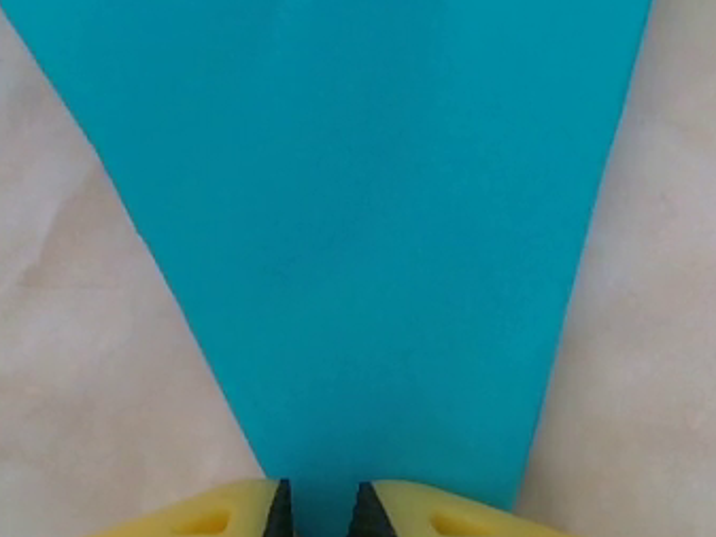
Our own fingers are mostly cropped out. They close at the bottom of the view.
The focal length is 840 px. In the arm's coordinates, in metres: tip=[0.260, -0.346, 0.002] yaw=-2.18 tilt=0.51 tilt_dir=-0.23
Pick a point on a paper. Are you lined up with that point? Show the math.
Paper: pixel (343, 22)
Going straight down, the gripper lands at: (335, 524)
Gap right in the image: about 0.002 m
Gap up in the image: about 0.054 m
Image right, in the arm's axes = (cos(yaw), sin(yaw)) = (cos(-2.18), sin(-2.18)) = (-0.572, -0.820)
Image up, in the arm's axes = (-sin(yaw), cos(yaw)) = (0.820, -0.572)
Move = gap right * image right + gap up * image up = 0.002 * (-0.572, -0.820) + 0.054 * (0.820, -0.572) = (0.043, -0.033) m
Target = tip + move = (0.260, -0.346) + (0.043, -0.033) = (0.303, -0.379) m
Length of the move = sqrt(0.043^2 + (-0.033)^2) = 0.054 m
Lined up (within 0.02 m)? 0.054 >= 0.02, so no
